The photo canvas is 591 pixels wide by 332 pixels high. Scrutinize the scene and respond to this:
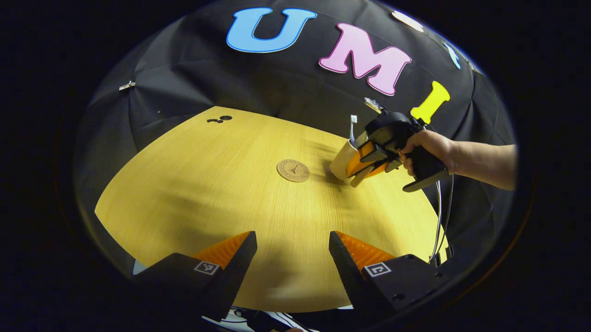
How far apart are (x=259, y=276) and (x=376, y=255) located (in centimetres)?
17.2

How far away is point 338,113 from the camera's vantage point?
1.951 feet

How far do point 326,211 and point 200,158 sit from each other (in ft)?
1.095

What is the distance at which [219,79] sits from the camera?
1.533 feet

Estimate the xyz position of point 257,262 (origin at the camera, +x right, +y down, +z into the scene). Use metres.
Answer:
(-0.058, 0.161, 0.179)

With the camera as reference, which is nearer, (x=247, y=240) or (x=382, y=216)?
(x=247, y=240)

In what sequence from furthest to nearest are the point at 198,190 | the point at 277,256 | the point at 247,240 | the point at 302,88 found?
the point at 302,88
the point at 198,190
the point at 277,256
the point at 247,240

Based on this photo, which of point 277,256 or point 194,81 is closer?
point 277,256

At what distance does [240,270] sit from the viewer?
0.082 meters

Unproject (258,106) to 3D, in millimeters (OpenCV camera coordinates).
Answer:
(-172, -327, 604)

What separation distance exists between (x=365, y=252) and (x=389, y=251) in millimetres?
273

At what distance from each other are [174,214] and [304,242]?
240 mm

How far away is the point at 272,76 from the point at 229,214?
57.5 centimetres

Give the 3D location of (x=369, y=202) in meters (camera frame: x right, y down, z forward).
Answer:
(0.205, 0.105, 0.369)

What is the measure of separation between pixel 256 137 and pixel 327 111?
0.346 metres

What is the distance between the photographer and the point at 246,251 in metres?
0.107

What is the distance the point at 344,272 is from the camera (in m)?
0.084

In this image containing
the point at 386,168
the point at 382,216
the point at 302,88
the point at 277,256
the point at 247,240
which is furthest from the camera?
the point at 302,88

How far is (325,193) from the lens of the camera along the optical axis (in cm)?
35.1

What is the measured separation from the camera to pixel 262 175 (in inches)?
13.30

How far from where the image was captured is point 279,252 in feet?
0.669

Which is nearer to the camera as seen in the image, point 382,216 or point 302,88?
point 382,216

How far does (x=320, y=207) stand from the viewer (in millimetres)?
313
